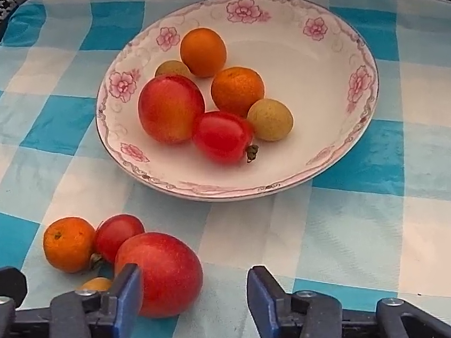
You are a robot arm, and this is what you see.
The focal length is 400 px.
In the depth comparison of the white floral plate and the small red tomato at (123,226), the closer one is the small red tomato.
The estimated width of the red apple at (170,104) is 1.5 inches.
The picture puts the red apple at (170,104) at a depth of 9.3 inches.
